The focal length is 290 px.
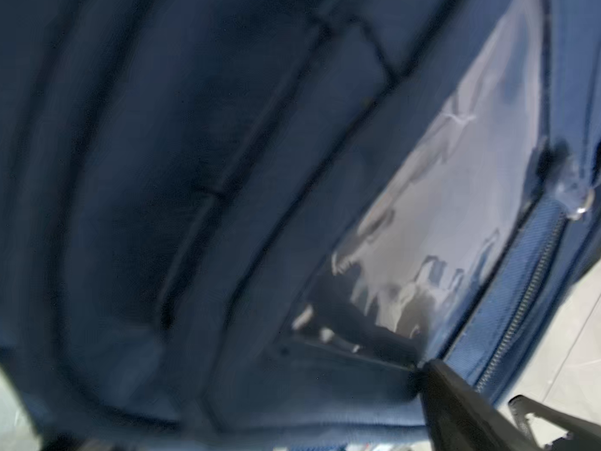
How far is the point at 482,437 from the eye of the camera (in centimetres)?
6.9

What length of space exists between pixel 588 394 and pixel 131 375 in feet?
2.99

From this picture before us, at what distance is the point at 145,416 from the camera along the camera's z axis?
69 millimetres

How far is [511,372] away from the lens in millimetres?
184

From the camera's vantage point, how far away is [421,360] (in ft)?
0.41

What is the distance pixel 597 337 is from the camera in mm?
642

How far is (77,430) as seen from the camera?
62 mm

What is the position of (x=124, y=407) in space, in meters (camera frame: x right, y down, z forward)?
(-0.042, 0.041, 0.068)

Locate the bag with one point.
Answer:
(191, 151)

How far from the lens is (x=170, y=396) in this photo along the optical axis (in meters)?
0.07

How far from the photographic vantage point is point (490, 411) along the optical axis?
0.07 meters

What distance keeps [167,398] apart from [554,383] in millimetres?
897

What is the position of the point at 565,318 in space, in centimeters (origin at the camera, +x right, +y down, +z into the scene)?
(59.8, 19.7, 67.9)
